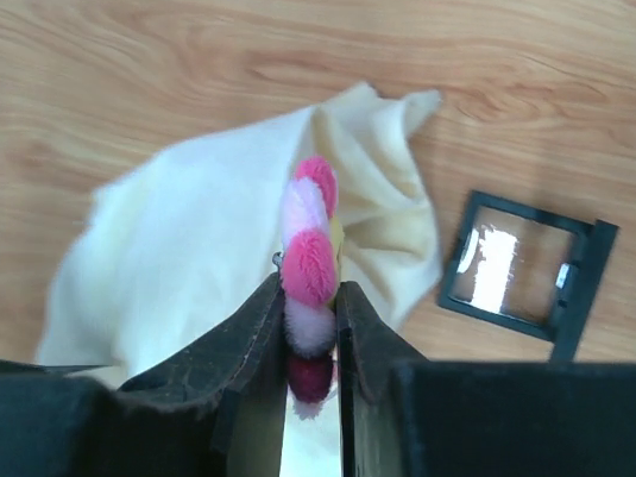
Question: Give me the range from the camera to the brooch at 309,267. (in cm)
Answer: Its depth is about 11.4 cm.

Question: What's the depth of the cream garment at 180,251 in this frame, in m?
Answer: It's 0.233 m away.

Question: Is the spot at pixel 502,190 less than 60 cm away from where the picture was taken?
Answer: Yes

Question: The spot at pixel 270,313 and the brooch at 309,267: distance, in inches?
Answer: Estimated: 0.5 in.

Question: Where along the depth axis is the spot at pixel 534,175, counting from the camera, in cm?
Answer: Estimated at 28.6 cm.

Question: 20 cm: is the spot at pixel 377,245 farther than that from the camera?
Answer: Yes

